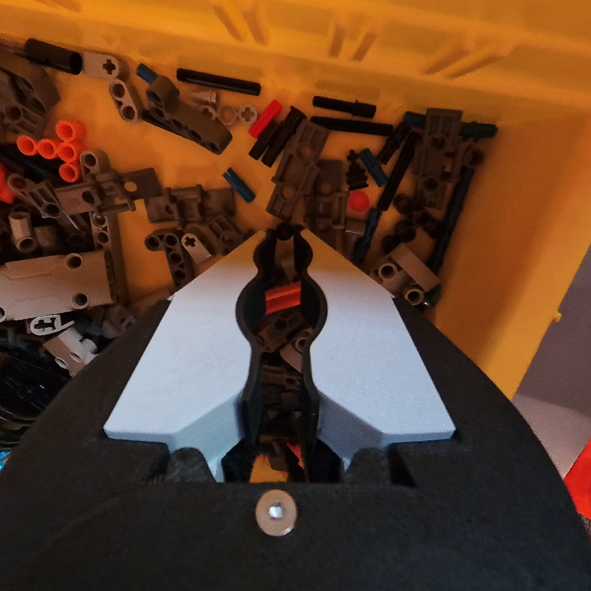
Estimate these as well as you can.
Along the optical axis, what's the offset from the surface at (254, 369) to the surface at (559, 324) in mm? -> 92
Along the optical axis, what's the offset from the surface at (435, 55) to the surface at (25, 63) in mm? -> 45
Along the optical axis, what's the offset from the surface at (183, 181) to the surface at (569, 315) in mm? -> 23
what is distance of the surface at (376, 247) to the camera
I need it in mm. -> 154
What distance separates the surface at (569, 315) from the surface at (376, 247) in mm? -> 96
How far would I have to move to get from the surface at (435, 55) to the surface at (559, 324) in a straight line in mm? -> 149
